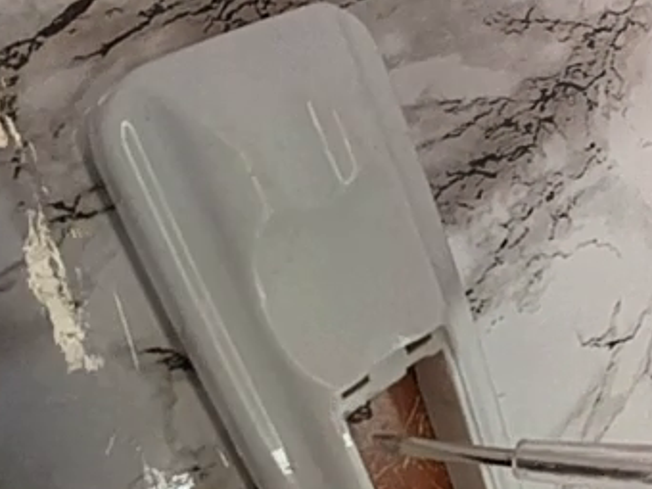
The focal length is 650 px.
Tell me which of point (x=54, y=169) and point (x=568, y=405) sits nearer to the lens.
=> point (x=54, y=169)
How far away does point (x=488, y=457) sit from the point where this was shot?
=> It's 10.1 centimetres away.
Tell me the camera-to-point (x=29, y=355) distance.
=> Estimated at 9.2 centimetres.
